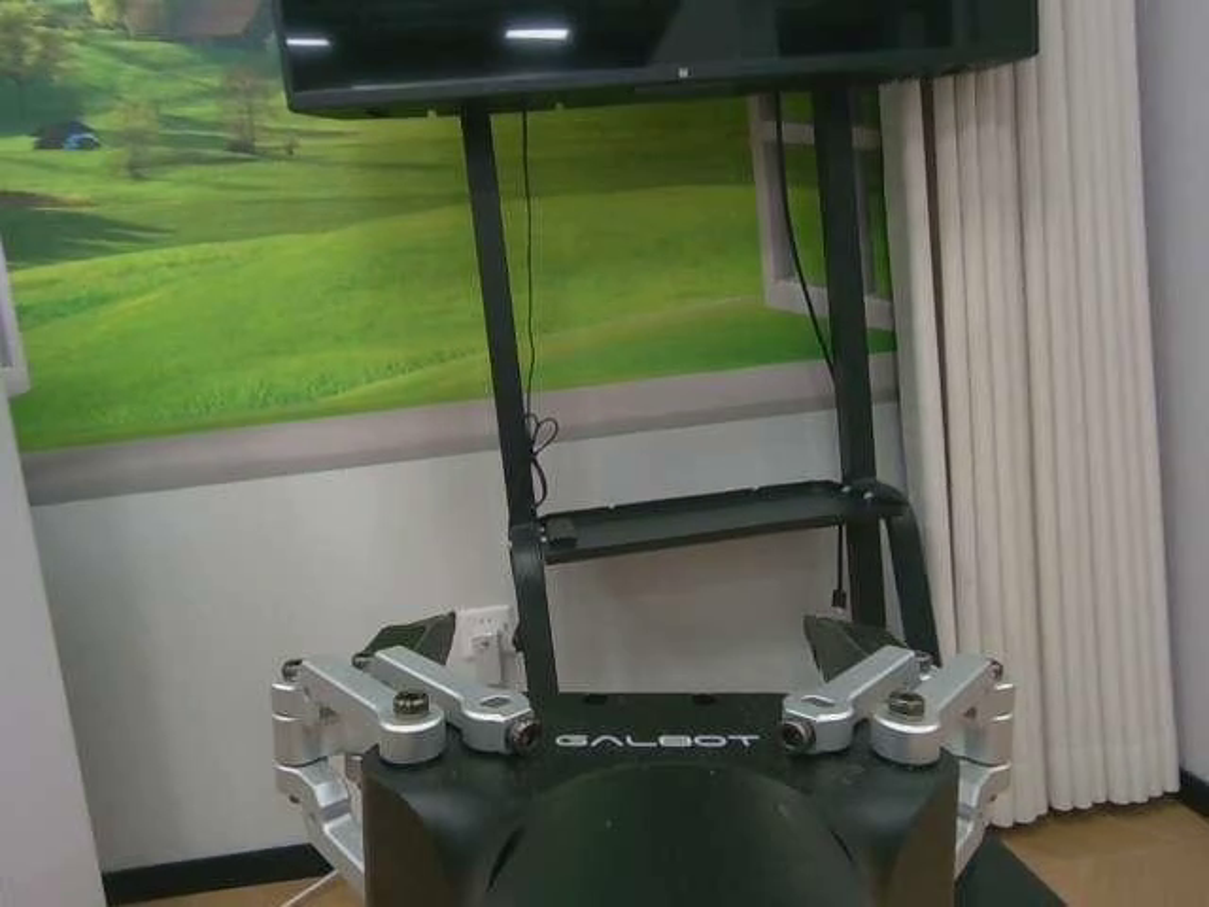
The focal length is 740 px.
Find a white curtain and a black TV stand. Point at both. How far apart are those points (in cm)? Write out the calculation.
White curtain: at (1039, 378), depth: about 109.4 cm
Black TV stand: at (681, 513), depth: about 106.5 cm
Difference in the image plane: about 57.4 cm
Depth difference = 109.4 - 106.5 = 2.9 cm
Total distance = sqrt(difference in the image plane^2 + depth difference^2) = sqrt(57.4^2 + 2.9^2) = 57.5 cm
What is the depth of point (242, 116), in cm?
111.1
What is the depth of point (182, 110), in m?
1.104
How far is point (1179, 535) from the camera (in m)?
1.142
